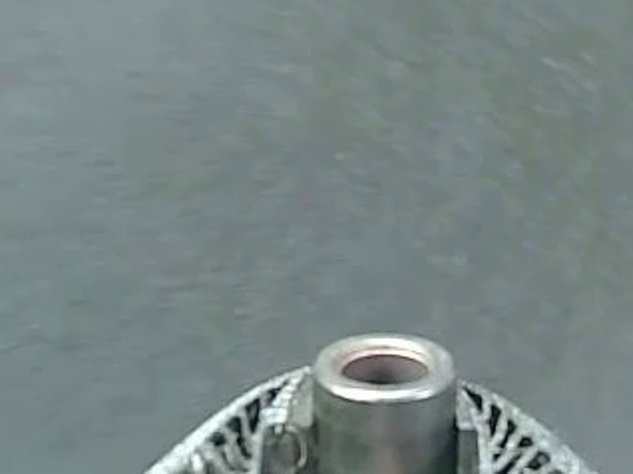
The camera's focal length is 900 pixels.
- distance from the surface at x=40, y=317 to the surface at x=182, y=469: 6 inches
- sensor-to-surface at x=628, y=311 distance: 12 inches
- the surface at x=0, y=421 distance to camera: 9 inches
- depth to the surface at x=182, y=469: 4 inches
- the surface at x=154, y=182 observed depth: 11 inches
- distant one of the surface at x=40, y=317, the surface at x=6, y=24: The surface at x=6, y=24
